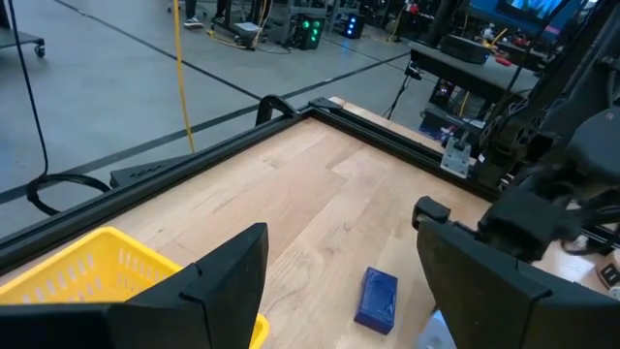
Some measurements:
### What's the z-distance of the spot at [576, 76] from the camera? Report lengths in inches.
13.5

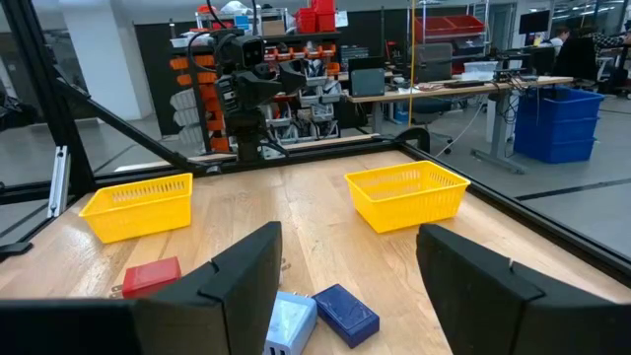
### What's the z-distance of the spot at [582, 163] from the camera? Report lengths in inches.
109.4

